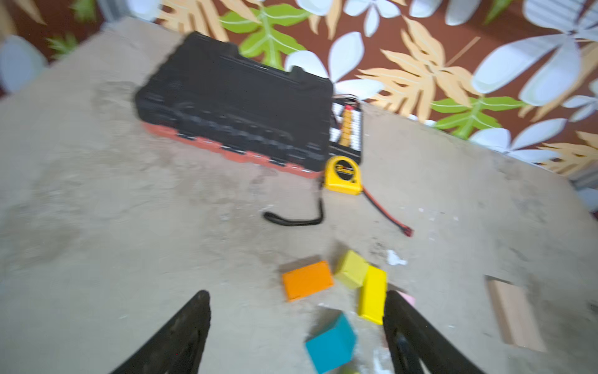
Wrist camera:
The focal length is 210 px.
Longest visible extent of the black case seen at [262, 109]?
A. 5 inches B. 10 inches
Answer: B.
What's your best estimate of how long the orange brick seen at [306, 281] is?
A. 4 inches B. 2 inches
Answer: B.
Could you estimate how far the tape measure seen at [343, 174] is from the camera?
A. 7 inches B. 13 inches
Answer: B.
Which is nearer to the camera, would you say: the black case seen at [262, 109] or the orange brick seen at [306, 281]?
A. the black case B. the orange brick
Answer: B.
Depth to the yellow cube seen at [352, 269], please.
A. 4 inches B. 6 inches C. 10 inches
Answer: C.
